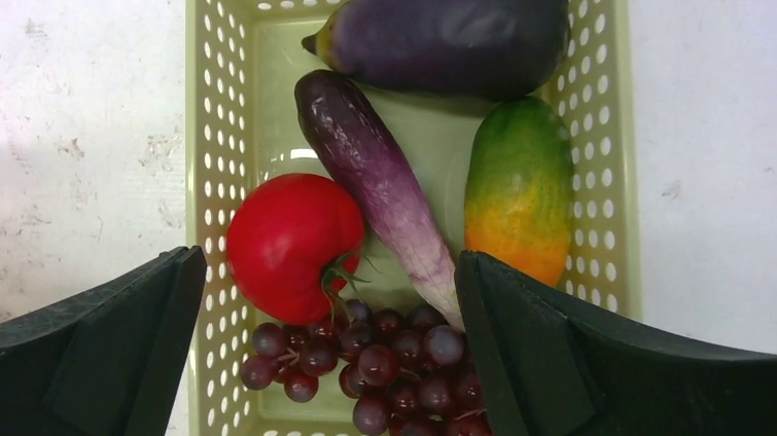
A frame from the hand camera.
(1) Of the right or left border of the picture, which does the yellow-green basket at <262, 0> sit nearer to?
Solution: left
(2) To push the yellow-green basket at <262, 0> off the nearer of the photo's left and right edges, which side of it do I poke, left or right?
Solution: right
